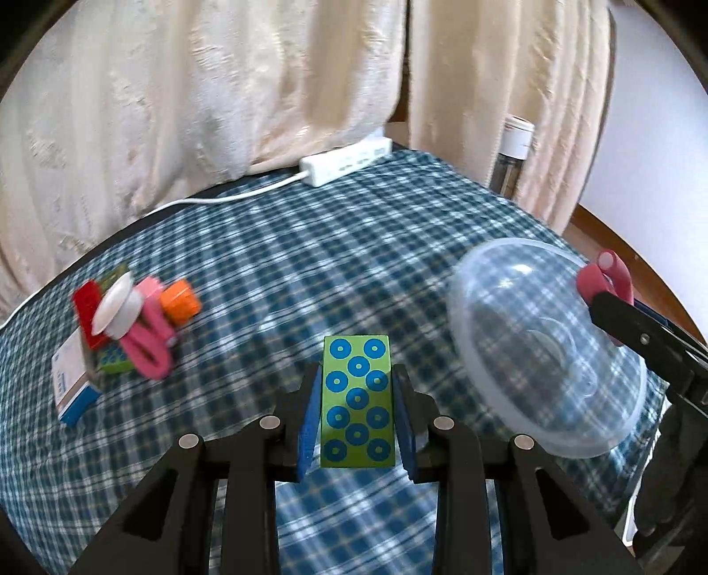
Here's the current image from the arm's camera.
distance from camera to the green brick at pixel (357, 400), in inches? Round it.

4

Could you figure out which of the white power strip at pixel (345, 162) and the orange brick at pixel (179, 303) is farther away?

white power strip

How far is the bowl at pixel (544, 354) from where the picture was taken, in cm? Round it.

20

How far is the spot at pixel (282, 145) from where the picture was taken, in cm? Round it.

39

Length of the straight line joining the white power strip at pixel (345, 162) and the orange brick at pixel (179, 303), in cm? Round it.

33

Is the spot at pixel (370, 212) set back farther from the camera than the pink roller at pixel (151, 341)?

Yes.

